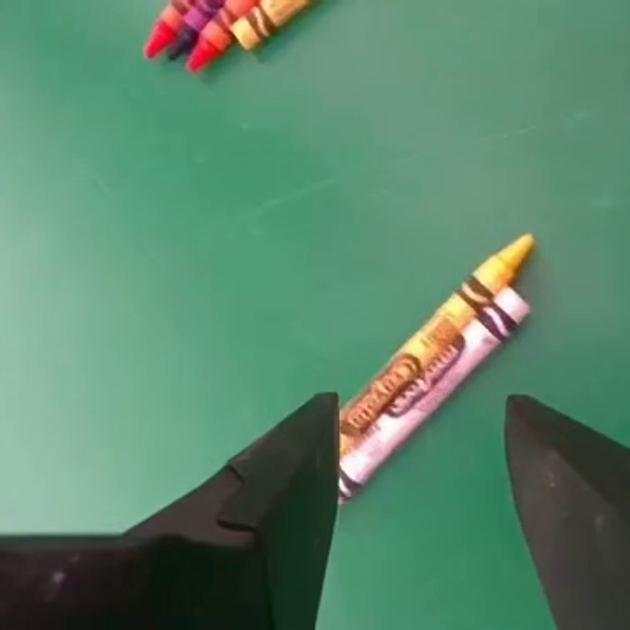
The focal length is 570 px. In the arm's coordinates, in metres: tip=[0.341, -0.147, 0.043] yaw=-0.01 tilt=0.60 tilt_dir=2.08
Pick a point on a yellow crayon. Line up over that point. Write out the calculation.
Yellow crayon: at (494, 273)
Where the gripper would land: (465, 417)
Error right in the image ≈ 0.010 m
Error up in the image ≈ 0.037 m
Image right, in the arm's axes = (cos(yaw), sin(yaw)) = (cos(-0.01), sin(-0.01)) = (1.000, -0.010)
Image up, in the arm's axes = (-sin(yaw), cos(yaw)) = (0.010, 1.000)
Move = error right × image right + error up × image up = 0.010 × (1.000, -0.010) + 0.037 × (0.010, 1.000) = (0.010, 0.037) m
Target = tip + move = (0.341, -0.147) + (0.010, 0.037) = (0.351, -0.110) m
Length of the move = √(0.010² + 0.037²) = 0.038 m
Already lined up (within 0.02 m)? 0.038 ≥ 0.02, so no
